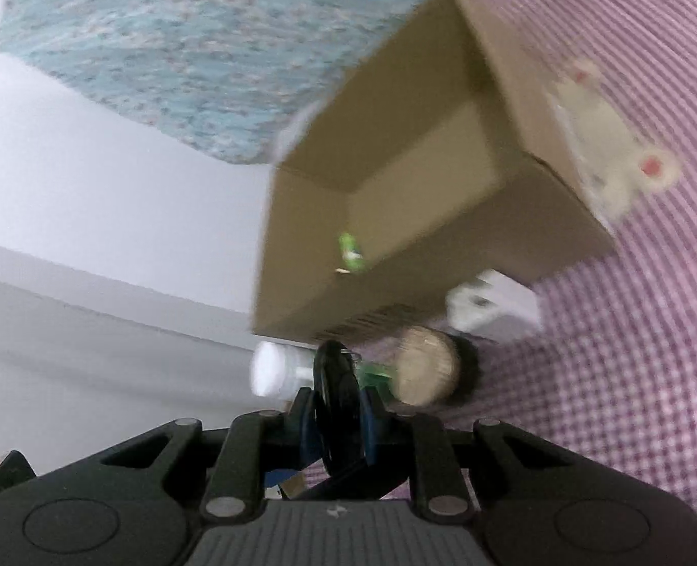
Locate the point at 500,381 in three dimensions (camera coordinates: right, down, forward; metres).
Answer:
(0.101, 0.064, 0.234)

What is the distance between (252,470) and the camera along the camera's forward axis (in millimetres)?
65

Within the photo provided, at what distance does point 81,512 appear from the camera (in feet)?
0.142

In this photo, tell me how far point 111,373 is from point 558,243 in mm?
1171

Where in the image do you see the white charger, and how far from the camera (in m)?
[493, 305], 0.207 m

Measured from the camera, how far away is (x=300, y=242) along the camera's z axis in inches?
16.21

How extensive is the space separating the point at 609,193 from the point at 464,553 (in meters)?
0.229

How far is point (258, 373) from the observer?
320mm

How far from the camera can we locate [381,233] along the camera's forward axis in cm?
39.6

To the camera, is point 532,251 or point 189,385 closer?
point 532,251

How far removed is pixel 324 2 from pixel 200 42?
1.102 feet

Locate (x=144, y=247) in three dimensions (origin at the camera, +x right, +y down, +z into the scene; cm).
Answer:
(-51.1, -9.5, 86.7)

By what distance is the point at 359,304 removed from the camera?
0.933 ft

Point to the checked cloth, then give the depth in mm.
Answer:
(646, 366), 152 mm

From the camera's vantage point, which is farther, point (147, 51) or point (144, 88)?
point (144, 88)

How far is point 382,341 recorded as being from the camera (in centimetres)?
34.9

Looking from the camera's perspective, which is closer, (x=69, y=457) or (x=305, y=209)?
(x=305, y=209)

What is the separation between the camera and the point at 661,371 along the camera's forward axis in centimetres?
14.4

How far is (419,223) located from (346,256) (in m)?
0.101
